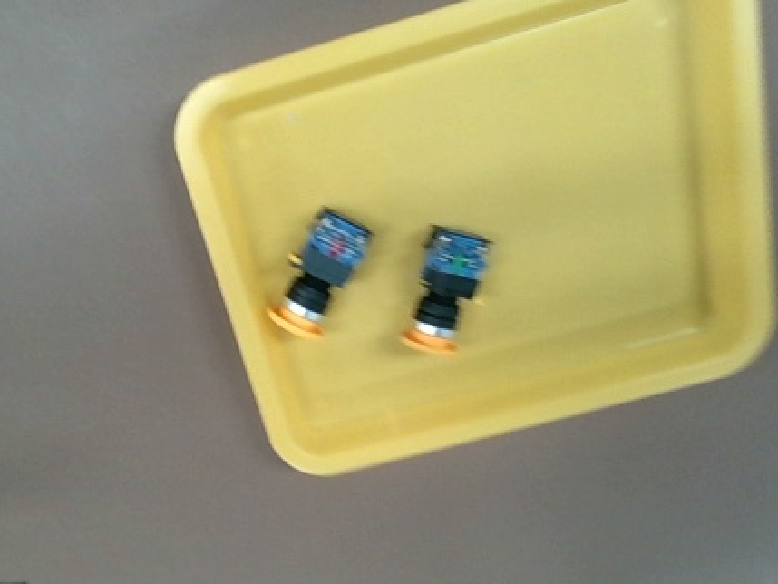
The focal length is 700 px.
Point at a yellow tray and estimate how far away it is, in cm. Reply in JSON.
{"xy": [570, 116], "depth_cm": 42.7}
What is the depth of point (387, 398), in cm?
48.9
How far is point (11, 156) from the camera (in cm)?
44.1
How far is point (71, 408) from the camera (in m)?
0.497
